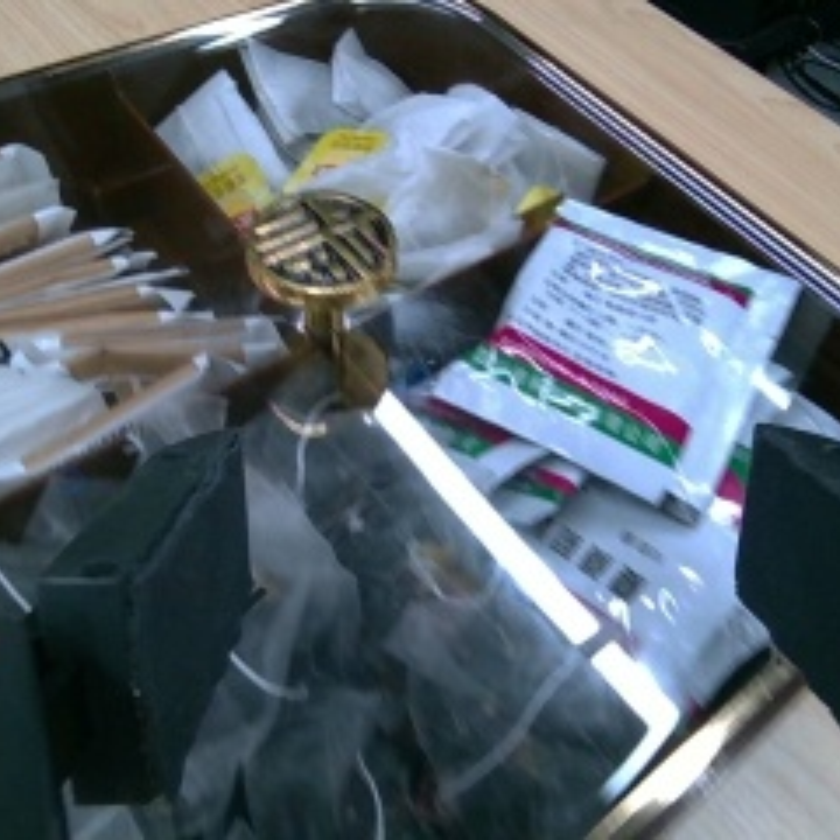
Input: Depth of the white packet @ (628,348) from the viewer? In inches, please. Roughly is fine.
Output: 8 in
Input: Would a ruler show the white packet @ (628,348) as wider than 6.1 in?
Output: no
